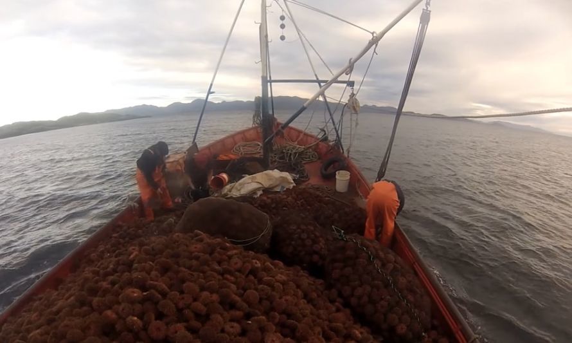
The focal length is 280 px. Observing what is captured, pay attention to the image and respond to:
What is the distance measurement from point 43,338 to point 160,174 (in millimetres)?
3538

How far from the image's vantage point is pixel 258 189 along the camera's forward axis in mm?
5484

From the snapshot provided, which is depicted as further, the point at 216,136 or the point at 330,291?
the point at 216,136

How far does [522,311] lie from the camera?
564 cm

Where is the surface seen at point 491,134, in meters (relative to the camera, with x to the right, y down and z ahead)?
(51.63, -9.18, 69.12)

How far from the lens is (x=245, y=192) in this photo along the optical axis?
210 inches

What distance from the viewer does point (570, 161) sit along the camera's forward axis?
29500 millimetres

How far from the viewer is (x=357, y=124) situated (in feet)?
22.9

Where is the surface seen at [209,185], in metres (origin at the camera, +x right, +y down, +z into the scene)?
(-1.64, 0.31, 5.96)

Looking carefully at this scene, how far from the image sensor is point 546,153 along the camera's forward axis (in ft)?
119

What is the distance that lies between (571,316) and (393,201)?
5125 millimetres

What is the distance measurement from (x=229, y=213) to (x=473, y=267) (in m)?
6.79

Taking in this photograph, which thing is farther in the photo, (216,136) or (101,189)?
(216,136)

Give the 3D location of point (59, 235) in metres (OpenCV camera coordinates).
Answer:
(-6.95, 1.95, 8.46)

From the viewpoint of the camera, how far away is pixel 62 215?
399 inches

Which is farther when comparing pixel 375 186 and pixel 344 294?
pixel 375 186

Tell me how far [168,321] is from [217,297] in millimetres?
348

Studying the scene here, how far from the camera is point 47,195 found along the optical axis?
13.0 m

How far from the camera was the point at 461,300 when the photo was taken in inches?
226

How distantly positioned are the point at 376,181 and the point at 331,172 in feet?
7.93

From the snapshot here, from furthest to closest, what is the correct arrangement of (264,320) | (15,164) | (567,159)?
(567,159)
(15,164)
(264,320)

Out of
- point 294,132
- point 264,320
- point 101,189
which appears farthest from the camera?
point 101,189

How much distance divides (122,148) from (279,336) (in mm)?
31304
